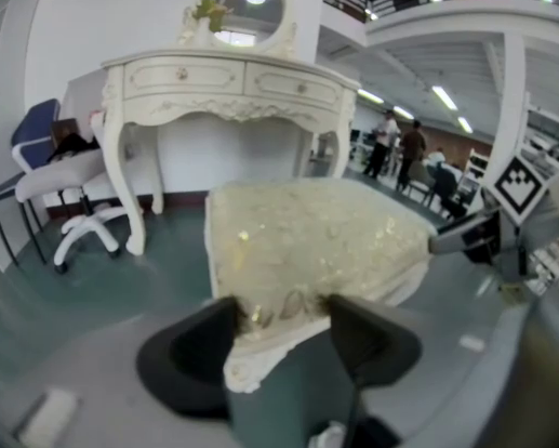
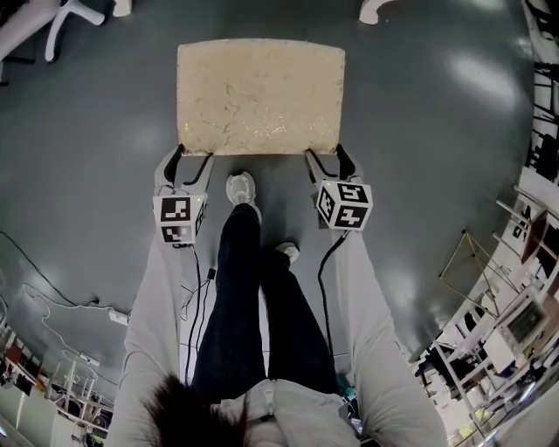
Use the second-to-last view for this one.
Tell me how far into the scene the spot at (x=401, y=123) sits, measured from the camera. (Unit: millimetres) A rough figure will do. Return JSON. {"value_mm": 4933}
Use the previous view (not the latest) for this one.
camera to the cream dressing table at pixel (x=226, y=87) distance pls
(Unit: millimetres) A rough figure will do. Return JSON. {"value_mm": 414}
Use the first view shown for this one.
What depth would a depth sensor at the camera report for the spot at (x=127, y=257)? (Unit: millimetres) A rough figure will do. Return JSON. {"value_mm": 547}
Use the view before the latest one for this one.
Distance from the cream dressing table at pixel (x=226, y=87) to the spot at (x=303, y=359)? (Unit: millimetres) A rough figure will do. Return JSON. {"value_mm": 856}
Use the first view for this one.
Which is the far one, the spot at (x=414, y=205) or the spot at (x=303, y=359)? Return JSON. {"value": "spot at (x=414, y=205)"}
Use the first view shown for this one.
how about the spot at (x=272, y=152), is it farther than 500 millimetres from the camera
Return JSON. {"value": true}
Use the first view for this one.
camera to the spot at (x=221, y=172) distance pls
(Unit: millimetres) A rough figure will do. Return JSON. {"value_mm": 953}
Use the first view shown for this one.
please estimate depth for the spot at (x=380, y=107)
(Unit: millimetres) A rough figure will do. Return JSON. {"value_mm": 4232}
